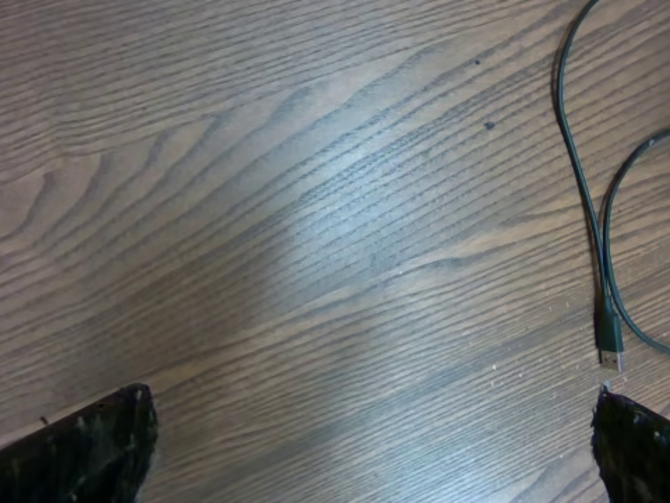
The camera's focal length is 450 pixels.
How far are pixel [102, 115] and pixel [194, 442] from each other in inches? about 7.5in
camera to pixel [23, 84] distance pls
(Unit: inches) about 10.2in
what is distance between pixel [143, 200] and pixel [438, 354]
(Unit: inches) about 7.7in
